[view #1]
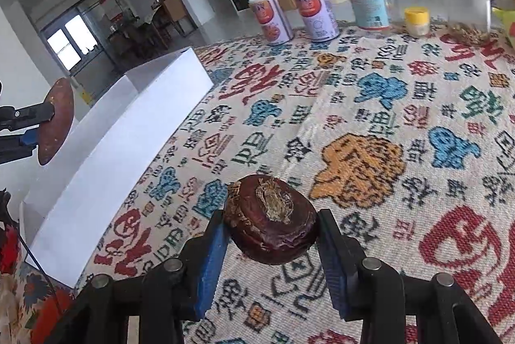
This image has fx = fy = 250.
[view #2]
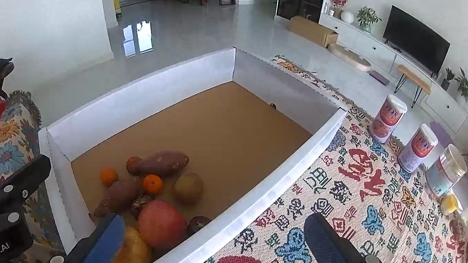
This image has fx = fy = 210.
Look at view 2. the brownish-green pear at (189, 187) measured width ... 4.5 cm
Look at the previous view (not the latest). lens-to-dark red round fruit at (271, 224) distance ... 9.7 cm
